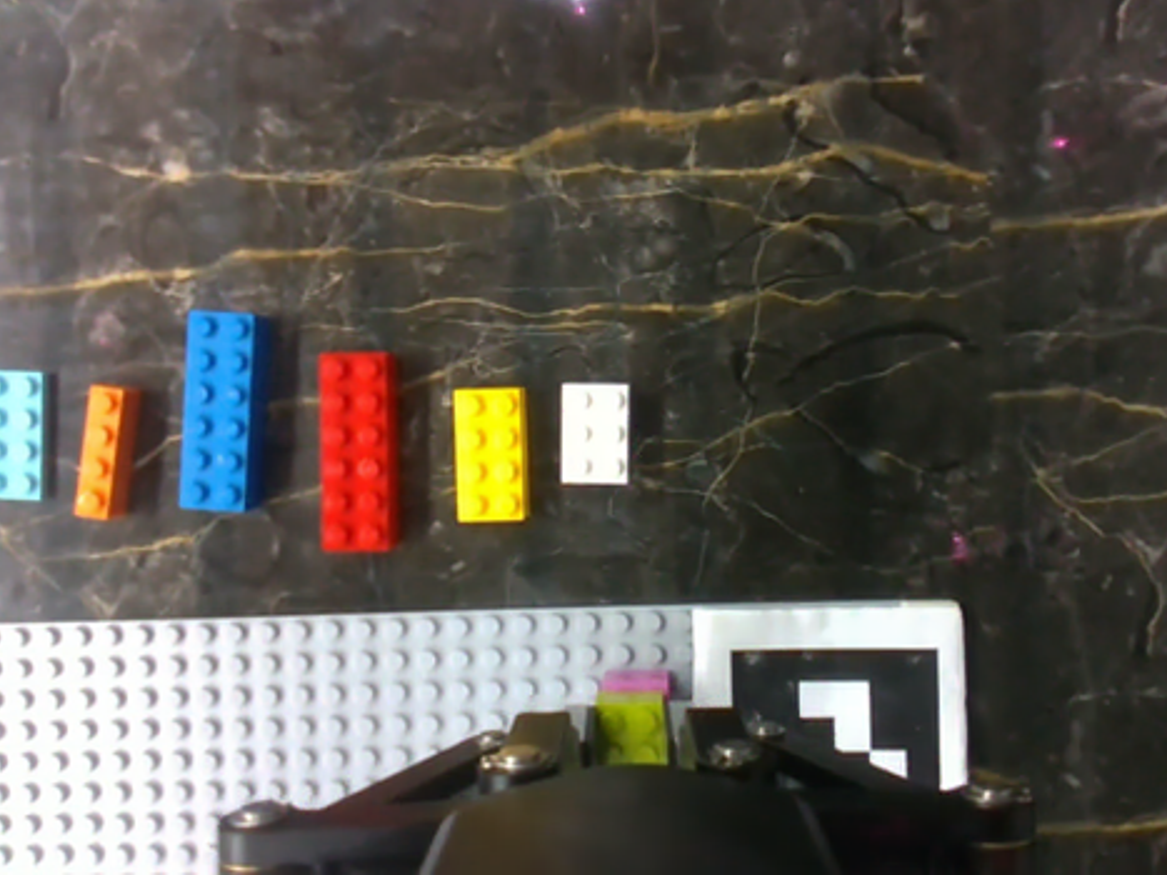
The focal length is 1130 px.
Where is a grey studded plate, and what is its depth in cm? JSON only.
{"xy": [216, 711], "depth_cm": 28.3}
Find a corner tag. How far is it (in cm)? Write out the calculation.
Location: (843, 688)
Endpoints: (695, 695), (963, 695)
Apparent span = 963 - 695 = 268 px
True span: about 6.5 cm
Depth = focal length * true span / apparent span = 1130 * 6.5 / 268 = 27.4 cm
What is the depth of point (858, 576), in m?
0.276
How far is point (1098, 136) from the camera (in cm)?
27.0
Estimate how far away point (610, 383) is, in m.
0.277
